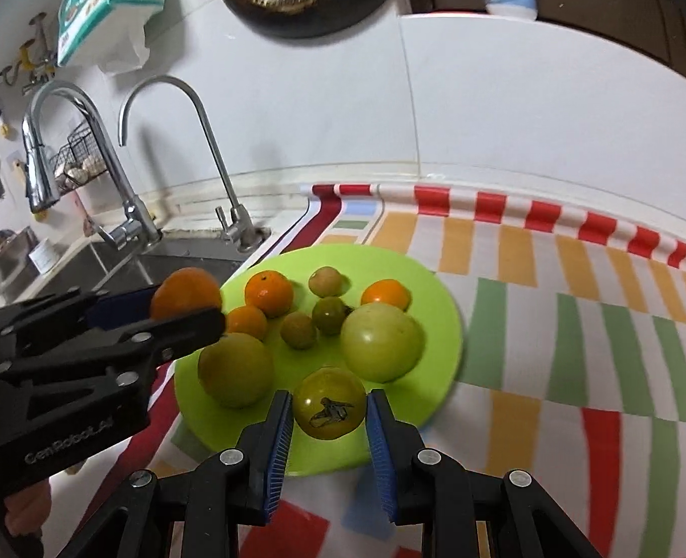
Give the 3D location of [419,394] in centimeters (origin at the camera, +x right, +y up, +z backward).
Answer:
(4.6, -6.6, -16.9)

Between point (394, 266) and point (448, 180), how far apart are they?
157 millimetres

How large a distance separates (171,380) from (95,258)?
1.989 feet

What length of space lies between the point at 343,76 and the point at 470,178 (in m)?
0.192

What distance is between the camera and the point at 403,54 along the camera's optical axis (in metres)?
0.271

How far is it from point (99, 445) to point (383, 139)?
0.383 meters

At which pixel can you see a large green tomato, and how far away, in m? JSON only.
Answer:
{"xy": [383, 341], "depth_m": 0.175}

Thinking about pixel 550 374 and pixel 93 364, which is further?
pixel 550 374

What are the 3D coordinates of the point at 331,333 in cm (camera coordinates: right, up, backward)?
(-0.8, -4.0, -22.7)

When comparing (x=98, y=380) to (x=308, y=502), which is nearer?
(x=98, y=380)

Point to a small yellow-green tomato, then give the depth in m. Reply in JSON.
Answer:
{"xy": [328, 409], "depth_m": 0.106}

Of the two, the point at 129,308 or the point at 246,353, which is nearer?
the point at 129,308

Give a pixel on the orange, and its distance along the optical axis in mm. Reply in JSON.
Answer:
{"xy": [186, 293], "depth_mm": 140}

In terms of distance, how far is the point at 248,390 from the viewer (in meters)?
0.175

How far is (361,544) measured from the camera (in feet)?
0.383

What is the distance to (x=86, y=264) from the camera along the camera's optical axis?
57.9 cm

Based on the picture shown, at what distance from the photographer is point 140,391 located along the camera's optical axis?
7.4cm

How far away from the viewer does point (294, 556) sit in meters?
0.114

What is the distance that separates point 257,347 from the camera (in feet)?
0.617

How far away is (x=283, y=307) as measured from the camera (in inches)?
9.85
